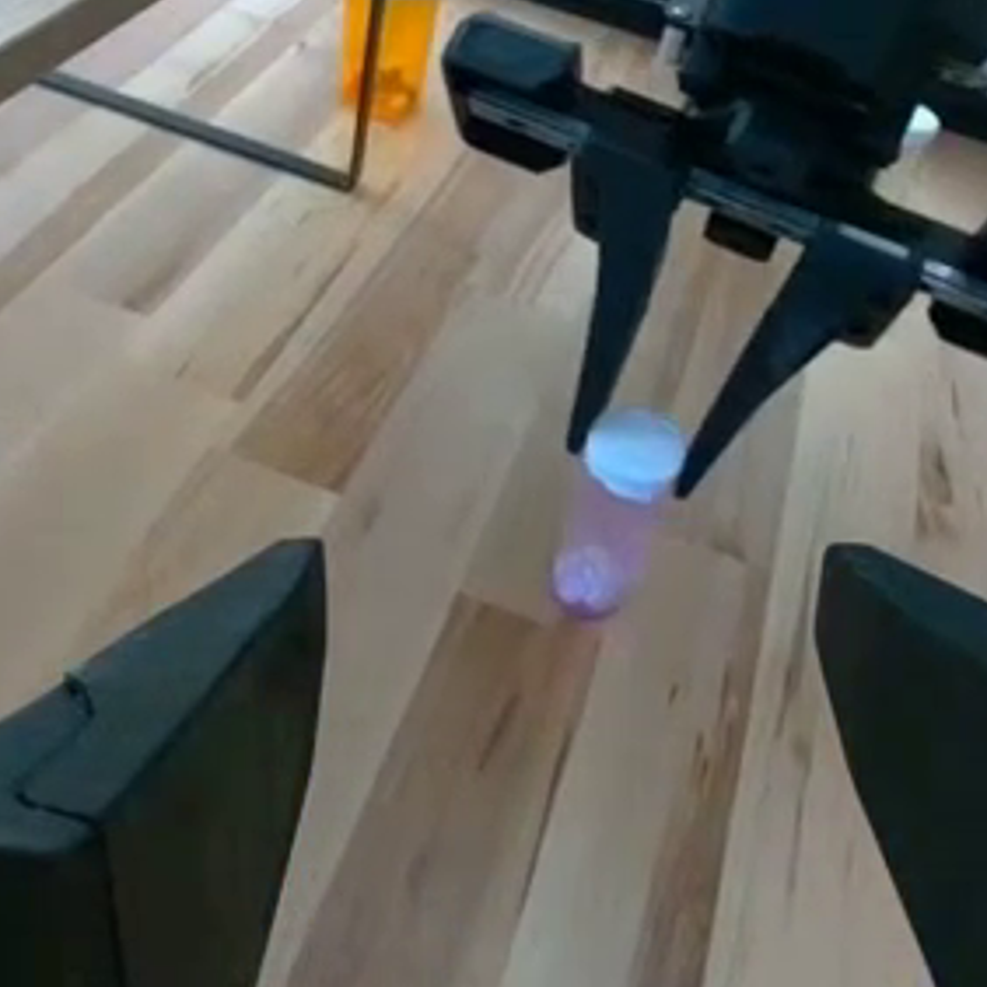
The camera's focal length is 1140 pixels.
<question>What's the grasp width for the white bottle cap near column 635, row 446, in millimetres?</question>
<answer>25 mm</answer>
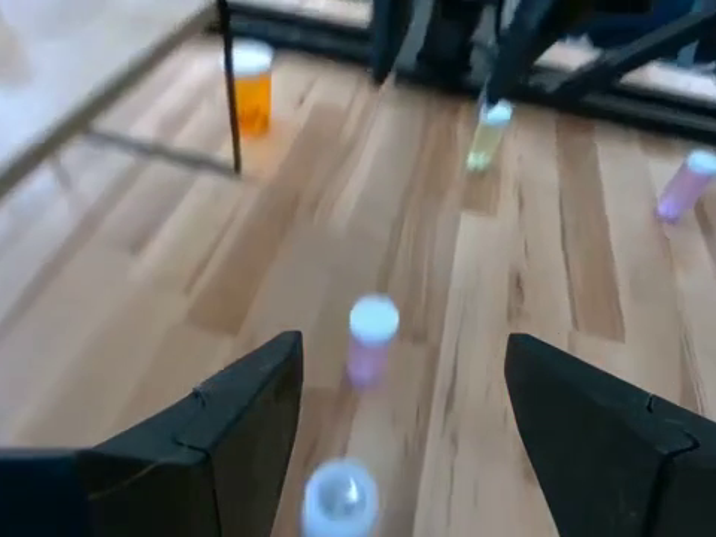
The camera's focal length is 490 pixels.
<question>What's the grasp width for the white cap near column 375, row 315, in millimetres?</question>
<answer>27 mm</answer>
